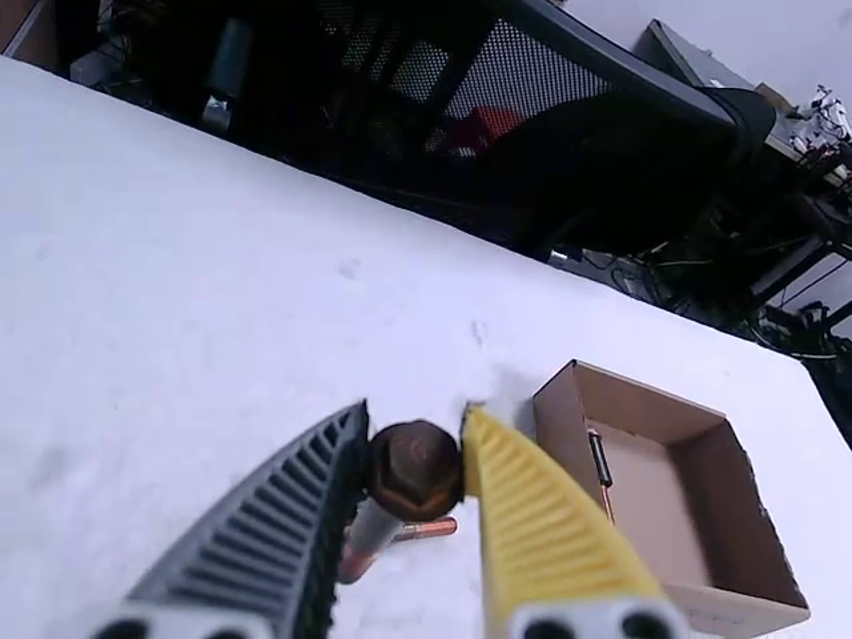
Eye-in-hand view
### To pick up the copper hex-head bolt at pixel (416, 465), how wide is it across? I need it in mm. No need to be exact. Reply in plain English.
Just about 18 mm.

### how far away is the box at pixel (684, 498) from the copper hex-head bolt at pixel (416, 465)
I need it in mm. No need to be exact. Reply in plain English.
Around 400 mm, point to point.

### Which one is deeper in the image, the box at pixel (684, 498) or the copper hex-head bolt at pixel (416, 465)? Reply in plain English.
I think the box.

